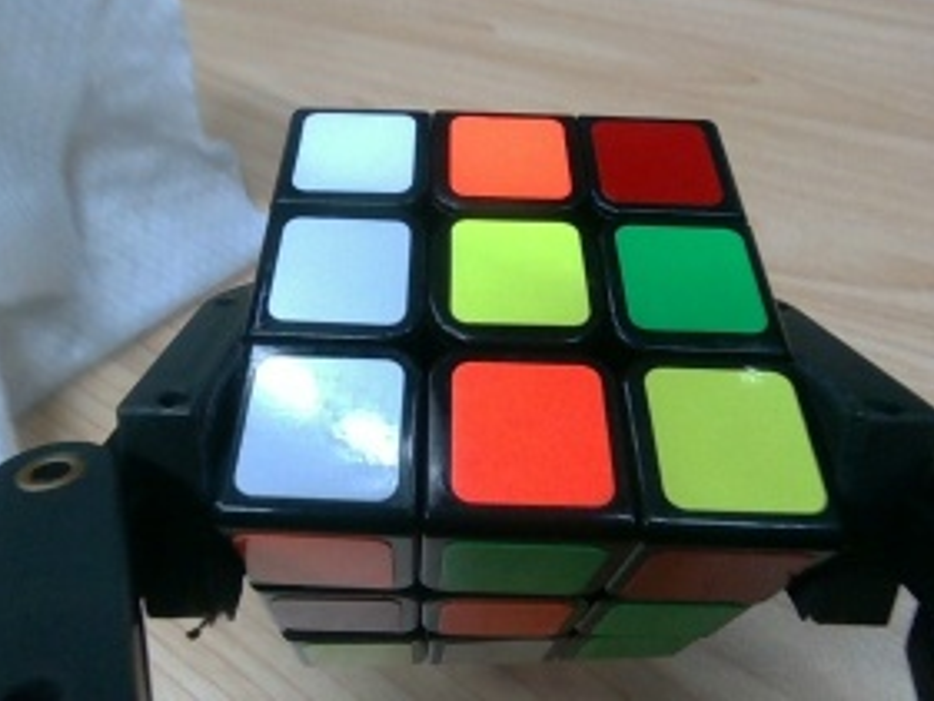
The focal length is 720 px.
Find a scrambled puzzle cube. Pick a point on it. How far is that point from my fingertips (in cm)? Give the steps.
Where the fingertips would meet: at (474, 357), depth: about 11.2 cm
Scrambled puzzle cube: at (520, 317), depth: about 6.8 cm
Forward = object depth - fingertip depth = 6.8 - 11.2 = -4.4 cm
Right of the fingertips: about 0.1 cm
Down from the fingertips: about -0.7 cm
Straight-line distance = sqrt(forward^2 + right^2 + down^2) = sqrt((-4.4)^2 + 0.1^2 + (-0.7)^2) = 4.5 cm
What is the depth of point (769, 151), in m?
0.214
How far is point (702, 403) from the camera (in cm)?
6.3
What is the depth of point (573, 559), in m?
0.062
